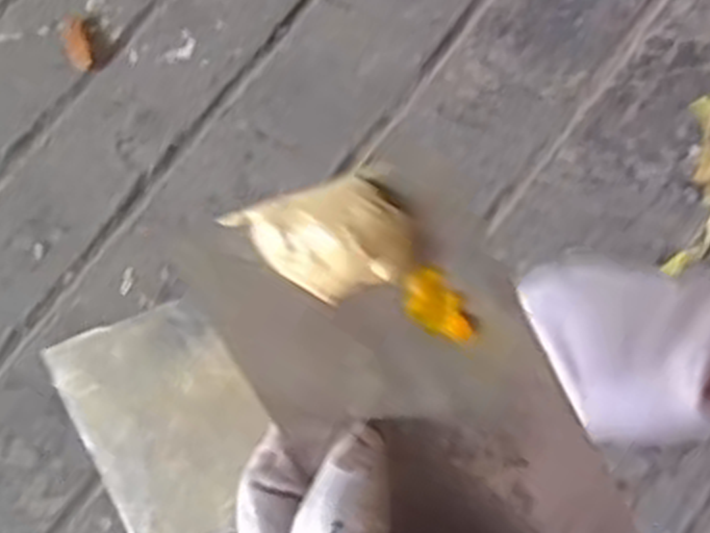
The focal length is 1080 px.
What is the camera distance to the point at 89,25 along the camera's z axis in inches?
37.29

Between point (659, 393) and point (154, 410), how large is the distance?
0.202 m

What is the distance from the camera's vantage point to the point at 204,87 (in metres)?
0.922

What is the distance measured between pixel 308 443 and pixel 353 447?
0.064ft

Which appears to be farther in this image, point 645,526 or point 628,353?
point 645,526

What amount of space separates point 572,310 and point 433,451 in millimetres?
164

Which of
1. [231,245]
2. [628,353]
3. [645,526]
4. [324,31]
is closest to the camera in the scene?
[231,245]

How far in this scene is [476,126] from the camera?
878 millimetres

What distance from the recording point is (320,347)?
0.291 meters

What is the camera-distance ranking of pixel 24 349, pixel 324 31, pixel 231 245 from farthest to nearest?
pixel 324 31, pixel 24 349, pixel 231 245

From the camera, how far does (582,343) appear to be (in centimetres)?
44.0

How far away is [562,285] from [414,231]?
0.668 feet

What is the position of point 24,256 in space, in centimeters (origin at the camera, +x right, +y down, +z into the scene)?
(-27.1, -0.8, 87.4)

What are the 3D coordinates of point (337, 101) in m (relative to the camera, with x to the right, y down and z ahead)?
(-0.015, -0.136, 0.898)

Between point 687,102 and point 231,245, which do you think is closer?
point 231,245

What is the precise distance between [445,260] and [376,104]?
2.061 ft

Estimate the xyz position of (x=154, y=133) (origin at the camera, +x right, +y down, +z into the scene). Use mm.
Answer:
(-169, -112, 908)

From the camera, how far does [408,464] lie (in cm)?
30.7

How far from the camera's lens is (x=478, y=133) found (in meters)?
0.875

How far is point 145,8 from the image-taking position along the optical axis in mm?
955

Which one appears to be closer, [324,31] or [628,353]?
[628,353]

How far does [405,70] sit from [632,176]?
20.4cm

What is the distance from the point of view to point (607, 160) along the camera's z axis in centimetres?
84.9
